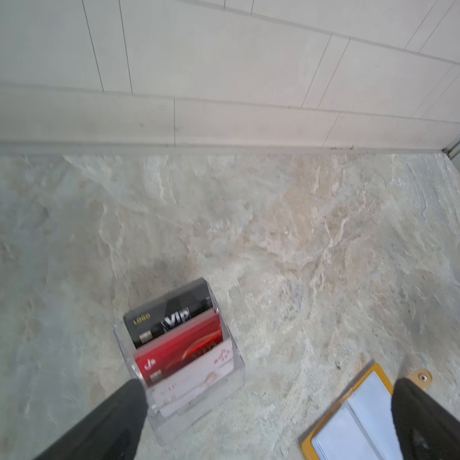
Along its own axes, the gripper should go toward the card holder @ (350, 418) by 11.1 centimeters right and 24.7 centimeters down.
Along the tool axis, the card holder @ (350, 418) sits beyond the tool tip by 14.0 centimeters.
